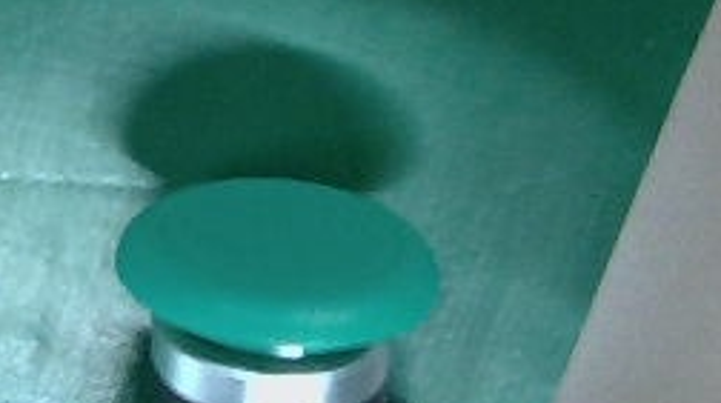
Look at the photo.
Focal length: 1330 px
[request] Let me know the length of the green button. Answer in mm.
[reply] 38
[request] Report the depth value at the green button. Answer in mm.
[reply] 156
